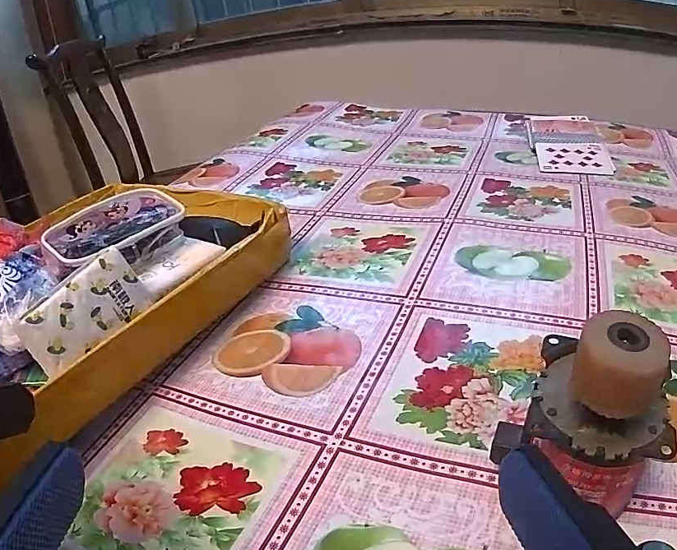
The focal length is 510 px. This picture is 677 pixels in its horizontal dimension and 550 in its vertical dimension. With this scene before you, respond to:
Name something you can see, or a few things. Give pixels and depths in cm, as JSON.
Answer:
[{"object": "red can", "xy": [607, 482], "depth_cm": 15.7}, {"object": "fruit-print tablecloth", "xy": [358, 311], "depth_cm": 33.5}, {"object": "box", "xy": [144, 360], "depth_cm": 27.4}, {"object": "tissue pack", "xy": [86, 311], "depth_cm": 24.5}]

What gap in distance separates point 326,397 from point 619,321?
16.1 cm

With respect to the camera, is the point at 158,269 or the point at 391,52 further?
the point at 391,52

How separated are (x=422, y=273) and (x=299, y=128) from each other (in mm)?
403

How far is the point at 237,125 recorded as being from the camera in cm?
164.9

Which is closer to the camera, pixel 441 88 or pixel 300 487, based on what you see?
pixel 300 487

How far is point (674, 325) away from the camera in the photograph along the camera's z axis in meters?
0.277

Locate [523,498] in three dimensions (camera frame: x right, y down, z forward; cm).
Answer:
(4.2, 4.9, 9.9)

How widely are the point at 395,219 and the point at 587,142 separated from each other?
0.286m

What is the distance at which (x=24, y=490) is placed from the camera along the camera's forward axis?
0.258ft

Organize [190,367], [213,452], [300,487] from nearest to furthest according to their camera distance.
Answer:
[300,487] < [213,452] < [190,367]

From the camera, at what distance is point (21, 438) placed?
0.204 metres

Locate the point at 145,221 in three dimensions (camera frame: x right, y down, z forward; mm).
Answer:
(-129, -37, 323)

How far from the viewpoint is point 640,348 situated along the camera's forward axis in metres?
0.143

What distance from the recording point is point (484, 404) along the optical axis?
0.821 feet

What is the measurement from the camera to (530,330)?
0.293 m

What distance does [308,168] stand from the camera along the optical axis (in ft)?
1.885

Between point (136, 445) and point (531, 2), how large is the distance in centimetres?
148.7
